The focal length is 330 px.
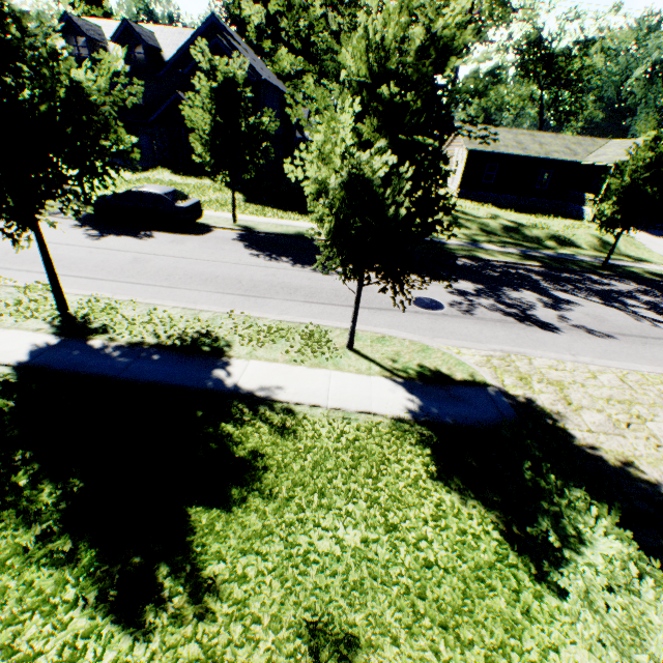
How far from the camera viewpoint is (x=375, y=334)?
8.67 metres

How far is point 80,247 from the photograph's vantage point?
40.7 ft

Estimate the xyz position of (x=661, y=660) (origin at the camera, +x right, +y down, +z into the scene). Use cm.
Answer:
(288, 287, 289)

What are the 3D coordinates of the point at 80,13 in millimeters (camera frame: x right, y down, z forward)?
(-34670, -43820, 45750)

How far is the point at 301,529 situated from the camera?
3.93m

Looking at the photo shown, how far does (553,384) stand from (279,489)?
21.8 feet

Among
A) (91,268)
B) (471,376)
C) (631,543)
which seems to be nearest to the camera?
(631,543)

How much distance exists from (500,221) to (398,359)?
69.8 feet

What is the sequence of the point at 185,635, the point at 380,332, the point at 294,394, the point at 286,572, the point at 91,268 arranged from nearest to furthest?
the point at 185,635
the point at 286,572
the point at 294,394
the point at 380,332
the point at 91,268

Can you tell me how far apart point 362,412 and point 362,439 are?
26.9 inches

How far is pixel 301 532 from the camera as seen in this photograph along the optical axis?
12.9 ft

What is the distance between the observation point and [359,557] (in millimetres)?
3752

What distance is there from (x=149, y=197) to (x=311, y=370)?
529 inches

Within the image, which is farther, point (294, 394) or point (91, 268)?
point (91, 268)

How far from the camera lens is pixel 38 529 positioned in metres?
3.67

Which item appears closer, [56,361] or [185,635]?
[185,635]

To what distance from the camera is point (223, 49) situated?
22656 millimetres

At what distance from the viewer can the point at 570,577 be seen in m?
3.63

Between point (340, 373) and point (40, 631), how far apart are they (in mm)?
5261

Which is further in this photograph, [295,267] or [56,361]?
[295,267]

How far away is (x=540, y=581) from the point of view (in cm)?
380

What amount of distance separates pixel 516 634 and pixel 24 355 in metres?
8.85

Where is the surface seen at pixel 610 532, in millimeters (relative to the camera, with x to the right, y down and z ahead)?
(3323, 2398, 3945)
